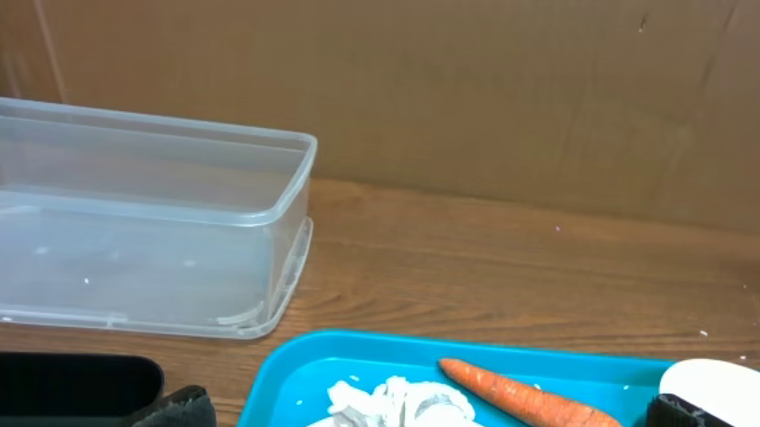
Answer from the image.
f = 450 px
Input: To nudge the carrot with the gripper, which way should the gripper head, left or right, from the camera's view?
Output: Right.
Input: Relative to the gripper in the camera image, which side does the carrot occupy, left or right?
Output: Right.
